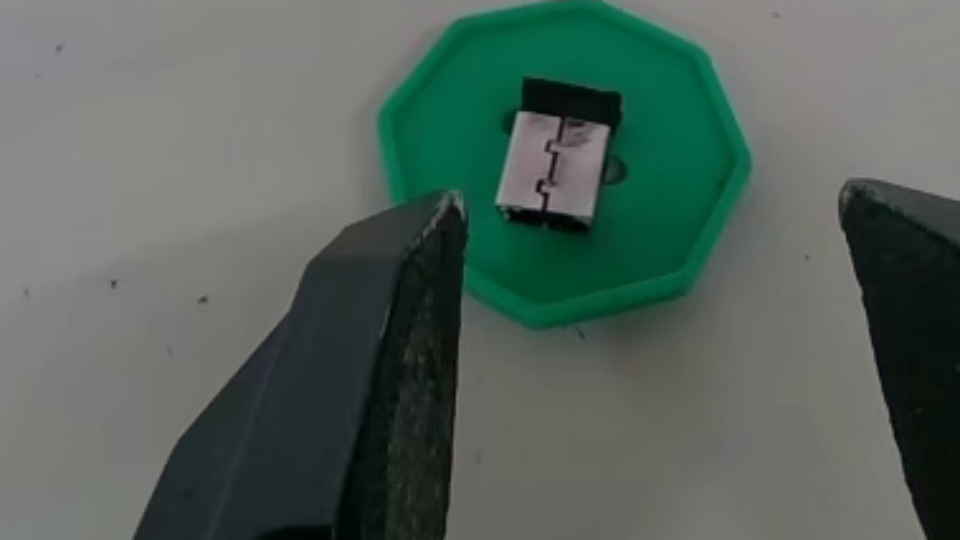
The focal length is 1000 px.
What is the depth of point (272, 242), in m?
0.129
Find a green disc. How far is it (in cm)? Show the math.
Location: (442, 125)
Endpoints: (403, 200), (734, 114)
Apparent size = √((734 - 403)² + (200 - 114)²) = 342 px
Physical size ≈ 4.6 cm
Depth = focal length × physical size / apparent size = 1000 × 4.6 / 342 = 13.5 cm
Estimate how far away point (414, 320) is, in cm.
7.6
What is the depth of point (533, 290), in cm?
12.3
